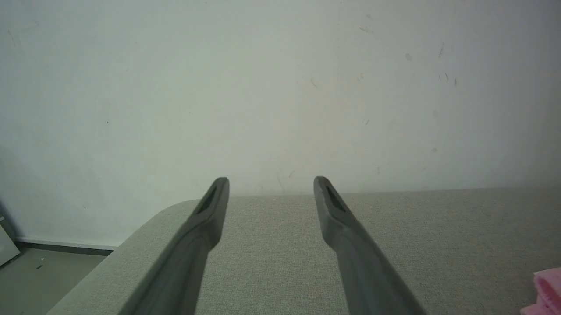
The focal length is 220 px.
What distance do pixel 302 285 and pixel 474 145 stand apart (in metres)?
0.522

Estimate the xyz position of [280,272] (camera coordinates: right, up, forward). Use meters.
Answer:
(0.003, -0.154, 0.273)

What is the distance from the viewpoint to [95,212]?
815 mm

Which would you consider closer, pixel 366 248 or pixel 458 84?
pixel 366 248

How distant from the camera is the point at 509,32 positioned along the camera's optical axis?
39.4 cm

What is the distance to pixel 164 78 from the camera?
1.822 ft

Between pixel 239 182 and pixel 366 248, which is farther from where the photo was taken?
pixel 239 182

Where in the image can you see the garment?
(547, 290)

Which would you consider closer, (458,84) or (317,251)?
(317,251)

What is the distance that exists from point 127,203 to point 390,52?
93.2cm

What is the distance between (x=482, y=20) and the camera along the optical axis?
0.396 m

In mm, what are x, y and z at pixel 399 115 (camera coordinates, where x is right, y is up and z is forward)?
(280, 84, 493)

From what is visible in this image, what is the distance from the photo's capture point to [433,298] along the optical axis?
210 mm

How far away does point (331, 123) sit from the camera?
1.734ft

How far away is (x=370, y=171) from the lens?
559 mm

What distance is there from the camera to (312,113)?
0.526 m

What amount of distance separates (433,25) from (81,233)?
1393 mm

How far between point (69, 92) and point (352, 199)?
2.746 ft
